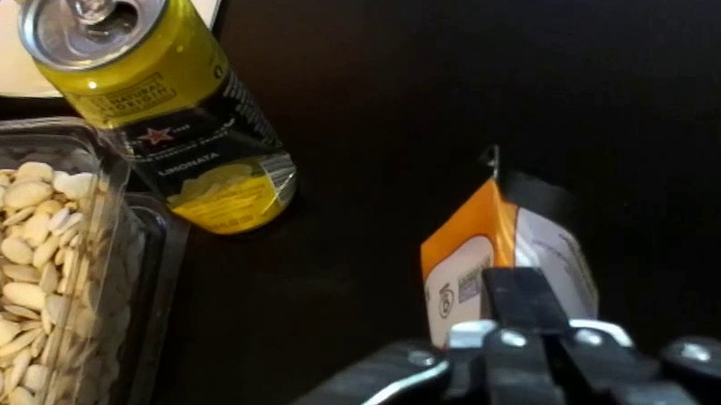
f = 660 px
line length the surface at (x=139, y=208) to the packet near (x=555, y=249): 26.2cm.
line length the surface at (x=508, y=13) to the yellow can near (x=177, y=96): 21.1cm.
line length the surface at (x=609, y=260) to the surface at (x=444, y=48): 15.7cm.
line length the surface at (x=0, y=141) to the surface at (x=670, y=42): 34.6cm.
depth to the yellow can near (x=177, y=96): 25.6cm.
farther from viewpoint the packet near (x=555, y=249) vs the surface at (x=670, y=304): The surface at (x=670, y=304).
